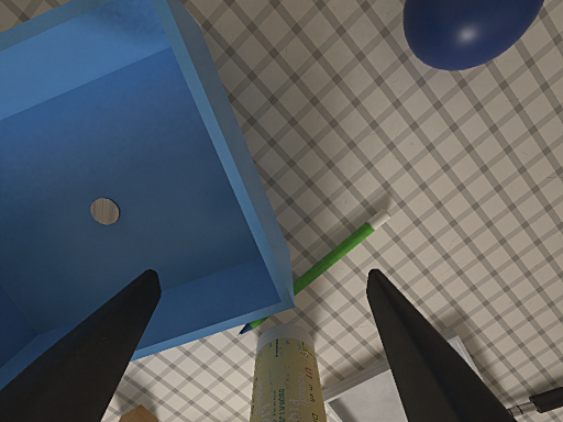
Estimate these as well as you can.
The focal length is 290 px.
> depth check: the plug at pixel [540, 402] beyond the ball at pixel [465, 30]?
Yes
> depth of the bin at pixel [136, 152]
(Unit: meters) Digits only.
0.177
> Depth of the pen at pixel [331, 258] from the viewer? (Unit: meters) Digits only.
0.194
